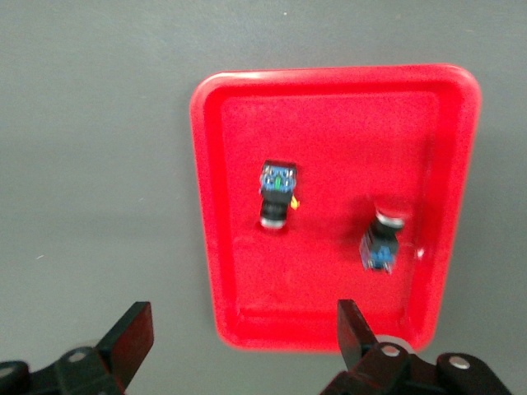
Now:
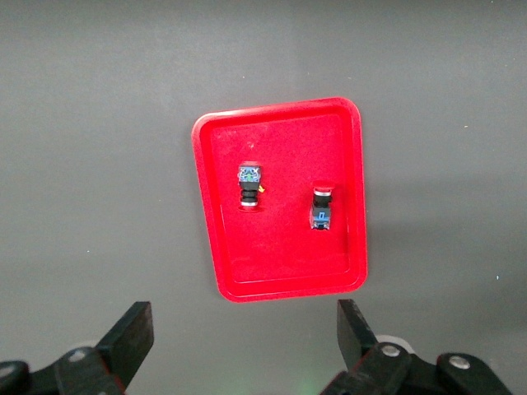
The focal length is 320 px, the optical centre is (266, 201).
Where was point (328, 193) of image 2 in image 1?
[399, 221]
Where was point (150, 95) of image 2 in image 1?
[127, 34]
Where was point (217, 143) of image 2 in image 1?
[232, 123]
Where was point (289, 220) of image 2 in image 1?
[329, 249]
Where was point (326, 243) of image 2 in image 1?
[379, 285]
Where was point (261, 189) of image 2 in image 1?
[294, 203]
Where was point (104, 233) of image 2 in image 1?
[61, 237]
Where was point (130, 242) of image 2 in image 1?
[97, 253]
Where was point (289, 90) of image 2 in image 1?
[361, 43]
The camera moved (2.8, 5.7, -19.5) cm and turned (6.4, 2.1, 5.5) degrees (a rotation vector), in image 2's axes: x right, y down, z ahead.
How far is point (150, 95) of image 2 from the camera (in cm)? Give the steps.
Same point in image 1: (127, 34)
Lens distortion: small
Without the rotation = (127, 34) rotated by (-6.4, -2.1, -5.5) degrees = (107, 89)
Disparity in x = 107 - 150 = -43 px
Pixels from centre = 107 - 266 = -159 px
Depth = (focal length · move right - pixels from centre · move ahead) / disparity = (320 · 2.8 - (-159) · (-19.5)) / (-43) = (896 - 3100.5) / (-43) = -2204.5 / (-43) = 51.3 cm
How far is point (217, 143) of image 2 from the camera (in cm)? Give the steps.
Same point in image 1: (232, 123)
Lens distortion: small
Without the rotation = (232, 123) rotated by (-6.4, -2.1, -5.5) degrees = (215, 164)
Disparity in y = 164 - 143 = 21 px
Pixels from centre = 164 - 201 = -37 px
Depth = (focal length · move down - pixels from centre · move ahead) / disparity = (320 · 5.7 - (-37) · (-19.5)) / 21 = (1824 - 721.5) / 21 = 1102.5 / 21 = 52.5 cm
